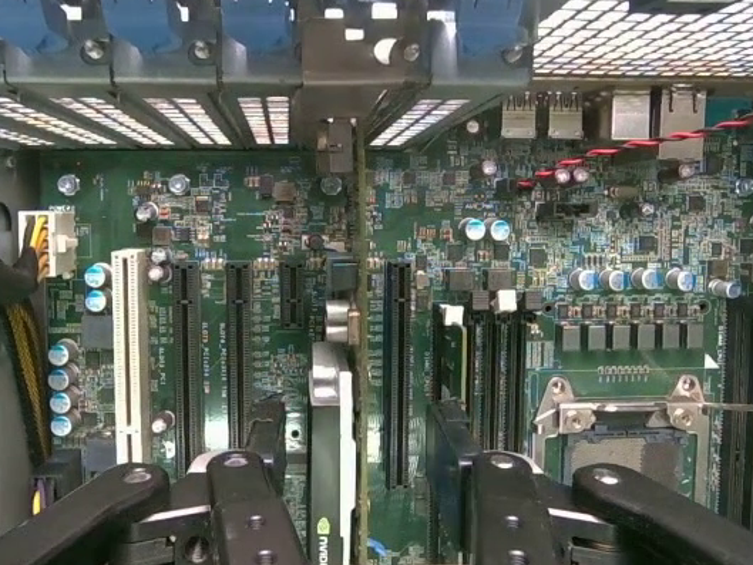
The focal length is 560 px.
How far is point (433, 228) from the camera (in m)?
0.221
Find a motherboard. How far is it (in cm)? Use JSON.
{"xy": [557, 303], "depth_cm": 22.6}
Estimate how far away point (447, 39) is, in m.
0.109
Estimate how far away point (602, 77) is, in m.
0.185
